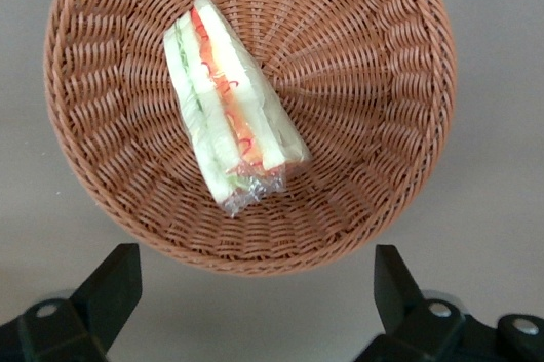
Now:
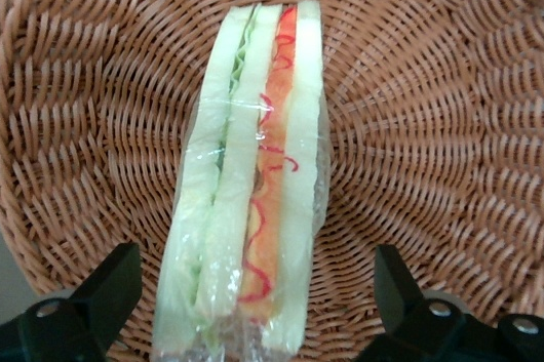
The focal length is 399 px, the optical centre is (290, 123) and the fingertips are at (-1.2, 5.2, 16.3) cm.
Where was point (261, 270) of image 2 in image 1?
[246, 137]
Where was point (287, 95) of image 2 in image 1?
[212, 52]
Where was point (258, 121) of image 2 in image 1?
[207, 76]
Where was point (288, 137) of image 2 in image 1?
[225, 72]
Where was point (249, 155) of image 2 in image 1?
[213, 94]
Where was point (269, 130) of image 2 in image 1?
[215, 76]
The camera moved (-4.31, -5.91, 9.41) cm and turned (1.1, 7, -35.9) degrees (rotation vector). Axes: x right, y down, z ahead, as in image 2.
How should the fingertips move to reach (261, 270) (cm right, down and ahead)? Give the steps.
Same point in image 1: (246, 137)
Lens distortion: small
Without the rotation = (246, 137) rotated by (-1.1, -7, 35.9) degrees = (197, 100)
Parallax in y = 100 - 270 = -170 px
Pixels from centre = 100 - 123 = -23 px
Depth = (focal length * move down - pixels from centre * move ahead) / parallax = (399 * (-5.91) - (-23) * 9.41) / (-170) = (-2358.09 - (-216.43)) / (-170) = -2141.66 / (-170) = 12.6 cm
Right of the camera = (x - centre x) * depth / focal length = (261 - 290) * 12.6 / 399 = -0.9 cm
Down from the camera = (y - centre y) * depth / focal length = (270 - 123) * 12.6 / 399 = 4.6 cm
Offset = (right, down, depth) - fingertips = (-0.9, 4.6, 12.6) - (-1.2, 5.2, 16.3) = (0.3, -0.6, -3.7) cm
Would the fingertips close on that exact spot? maybe
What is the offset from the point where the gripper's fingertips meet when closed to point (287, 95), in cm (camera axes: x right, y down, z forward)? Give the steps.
Same point in image 1: (212, 52)
Lens distortion: small
Without the rotation = (212, 52) rotated by (-1.1, -7, 35.9) degrees = (220, 10)
Parallax in y = 10 - 95 = -85 px
Pixels from centre = 10 - 123 = -113 px
Depth = (focal length * move down - pixels from centre * move ahead) / parallax = (399 * (-5.91) - (-113) * 9.41) / (-85) = (-2358.09 - (-1063.33)) / (-85) = -1294.76 / (-85) = 15.2 cm
Right of the camera = (x - centre x) * depth / focal length = (287 - 290) * 15.2 / 399 = -0.1 cm
Down from the camera = (y - centre y) * depth / focal length = (95 - 123) * 15.2 / 399 = -1.1 cm
Offset = (right, down, depth) - fingertips = (-0.1, -1.1, 15.2) - (-1.2, 5.2, 16.3) = (1.1, -6.3, -1.1) cm
Would the fingertips close on that exact spot? no
